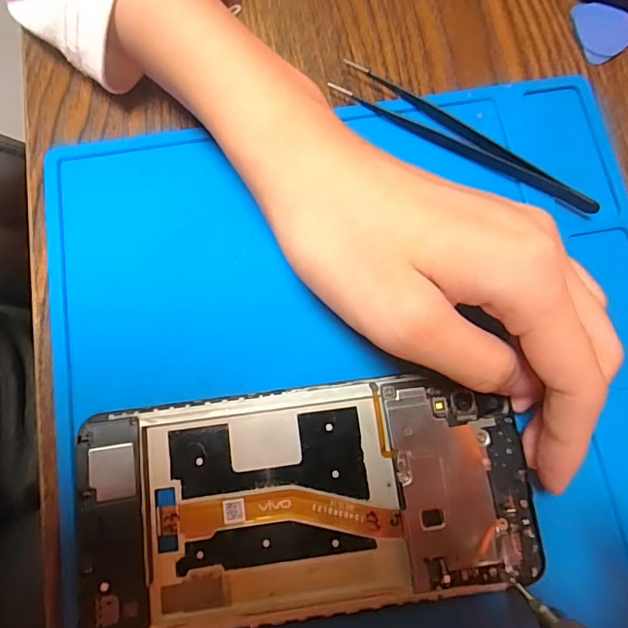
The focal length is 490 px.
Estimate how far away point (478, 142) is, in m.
0.190
